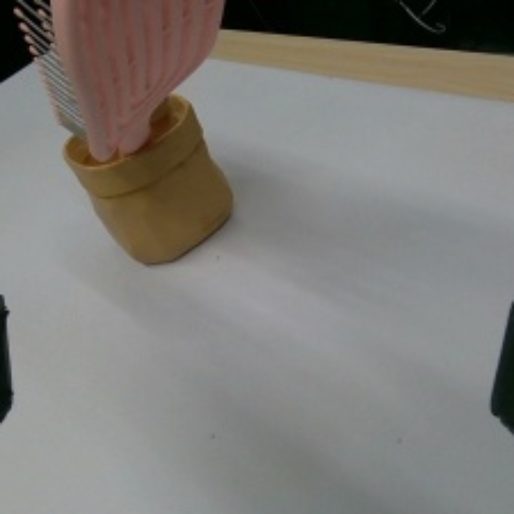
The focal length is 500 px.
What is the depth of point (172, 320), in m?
0.276
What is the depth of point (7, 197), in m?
0.420
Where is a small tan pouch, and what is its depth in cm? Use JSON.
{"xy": [158, 190], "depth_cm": 27.2}
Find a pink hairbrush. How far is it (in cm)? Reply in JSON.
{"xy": [119, 58], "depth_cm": 18.3}
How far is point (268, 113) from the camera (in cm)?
39.5
